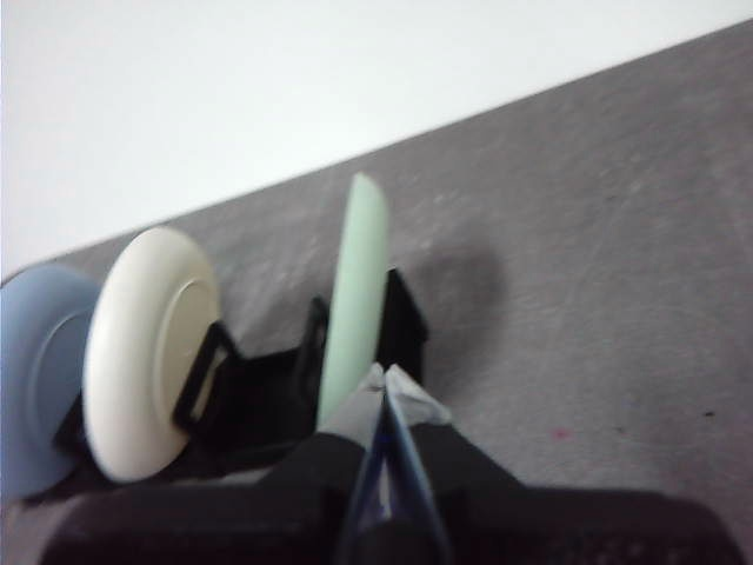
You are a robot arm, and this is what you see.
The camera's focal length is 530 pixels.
<question>Camera view: the blue plate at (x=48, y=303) left or right of the gripper?</question>
<answer>left</answer>
<question>Forward gap along the tool axis between gripper tips and the blue plate?</question>
<answer>0.284 meters</answer>
